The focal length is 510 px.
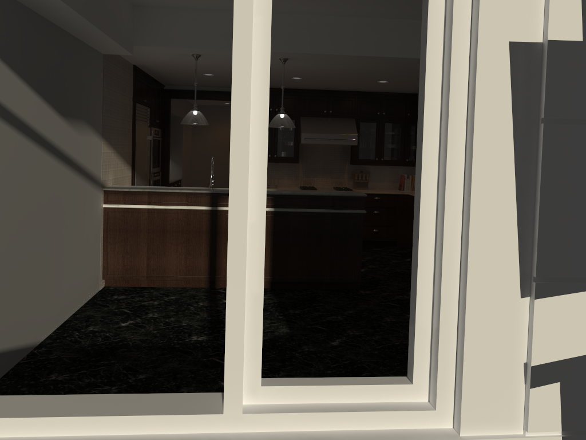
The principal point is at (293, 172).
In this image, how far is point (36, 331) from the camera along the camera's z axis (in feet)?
12.6

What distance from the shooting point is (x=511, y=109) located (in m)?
1.69

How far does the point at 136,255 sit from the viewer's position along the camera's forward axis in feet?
17.9

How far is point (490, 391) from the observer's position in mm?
1727

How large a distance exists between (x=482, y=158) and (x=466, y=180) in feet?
0.31

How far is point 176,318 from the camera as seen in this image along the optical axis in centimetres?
457

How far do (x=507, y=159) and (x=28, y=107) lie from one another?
10.7 feet

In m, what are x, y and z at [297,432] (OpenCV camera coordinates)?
(0.01, 0.88, 1.71)

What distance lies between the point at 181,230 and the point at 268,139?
3336 millimetres

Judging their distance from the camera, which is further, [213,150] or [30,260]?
[213,150]

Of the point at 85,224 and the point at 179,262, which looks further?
the point at 179,262

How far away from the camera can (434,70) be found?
5.83 ft

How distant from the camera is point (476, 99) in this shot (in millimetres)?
1677

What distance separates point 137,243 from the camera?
5.47 m

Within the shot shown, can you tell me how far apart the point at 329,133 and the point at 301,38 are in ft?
9.94

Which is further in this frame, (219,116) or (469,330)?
(219,116)

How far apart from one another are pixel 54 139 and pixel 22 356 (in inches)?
64.7

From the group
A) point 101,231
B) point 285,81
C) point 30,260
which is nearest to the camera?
point 30,260

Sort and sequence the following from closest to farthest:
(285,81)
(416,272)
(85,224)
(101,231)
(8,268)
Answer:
(416,272)
(8,268)
(85,224)
(101,231)
(285,81)

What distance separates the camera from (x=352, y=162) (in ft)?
28.6

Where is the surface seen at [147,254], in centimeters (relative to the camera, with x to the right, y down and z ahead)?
(-158, 89, 548)

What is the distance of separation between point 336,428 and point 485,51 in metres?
1.37

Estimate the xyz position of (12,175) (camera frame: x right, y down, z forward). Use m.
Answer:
(-1.88, 0.02, 3.39)
